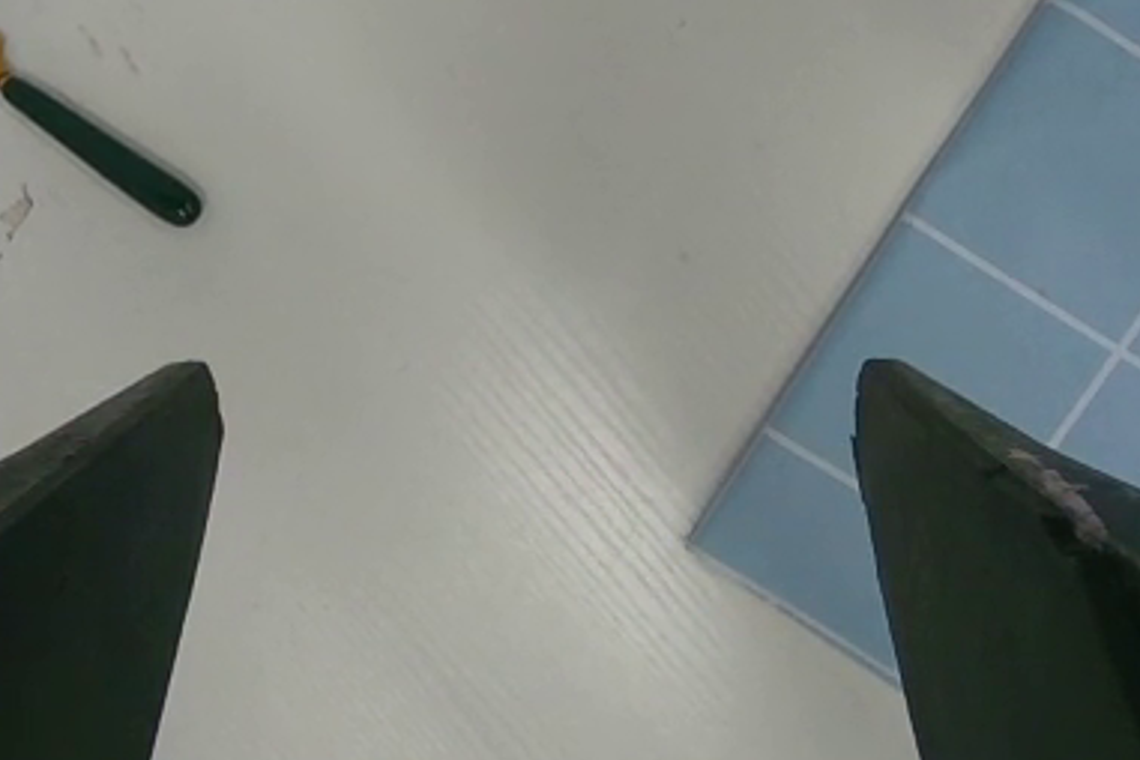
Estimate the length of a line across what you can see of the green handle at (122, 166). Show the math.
True span ≈ 8.5 cm
Edges: (2, 86), (198, 217)
Apparent span = √((198 − 2)² + (217 − 86)²) = 236 px
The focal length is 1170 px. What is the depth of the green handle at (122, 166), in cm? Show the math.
Depth = focal length × true span ÷ apparent span = 1170 × 8.5 ÷ 236 = 42.1 cm
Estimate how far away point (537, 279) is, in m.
0.39
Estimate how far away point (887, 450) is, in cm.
13.3
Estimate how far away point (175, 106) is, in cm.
40.3
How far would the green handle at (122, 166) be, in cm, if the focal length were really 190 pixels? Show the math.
Depth = focal length × true span ÷ apparent span = 190 × 8.5 ÷ 236 = 6.8 cm
